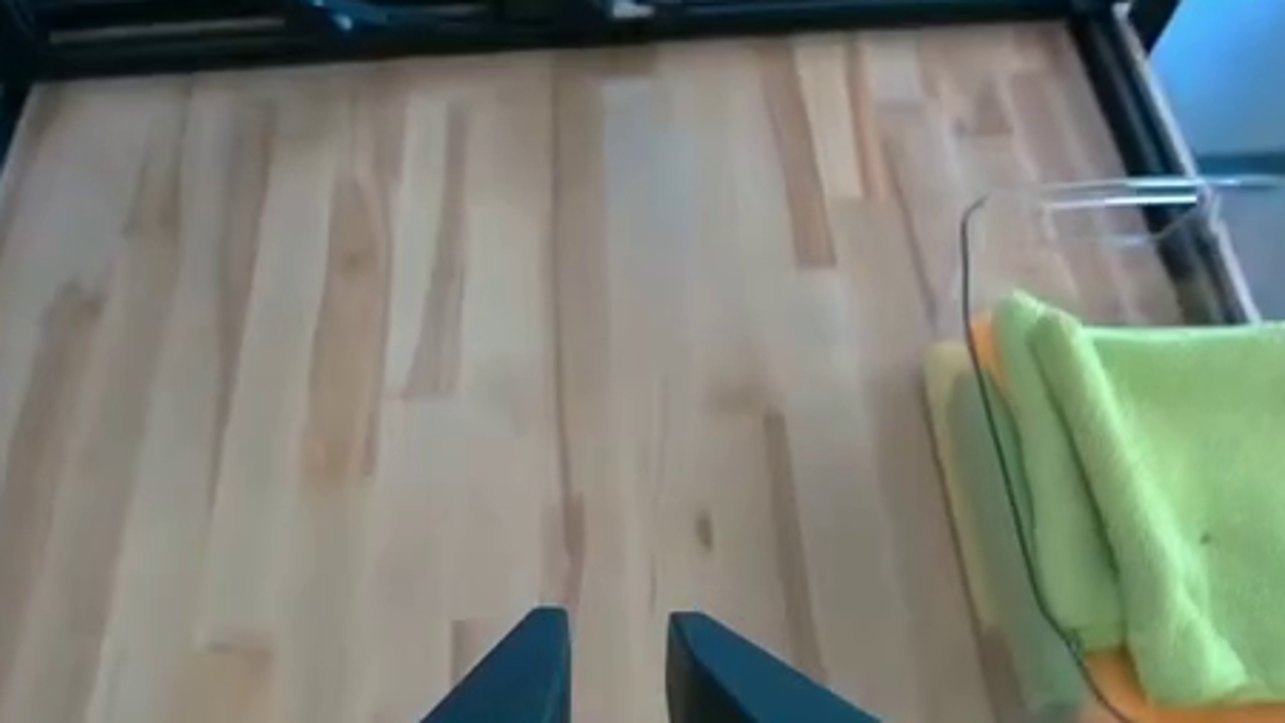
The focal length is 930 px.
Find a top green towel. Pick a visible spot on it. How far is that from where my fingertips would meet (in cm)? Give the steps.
Where the fingertips would meet: at (641, 649), depth ≈ 10.9 cm
Top green towel: at (1206, 412), depth ≈ 39.3 cm
Ahead = object depth − fingertip depth = 39.3 − 10.9 = 28.4 cm
Right of the fingertips ≈ 27.0 cm
Down from the fingertips ≈ -5.2 cm
Straight-line distance = √(ahead² + right² + down²) = √(28.4² + 27.0² + (-5.2)²) = 39.5 cm
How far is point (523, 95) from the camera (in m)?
0.622
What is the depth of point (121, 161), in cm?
61.5
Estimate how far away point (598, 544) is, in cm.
47.2
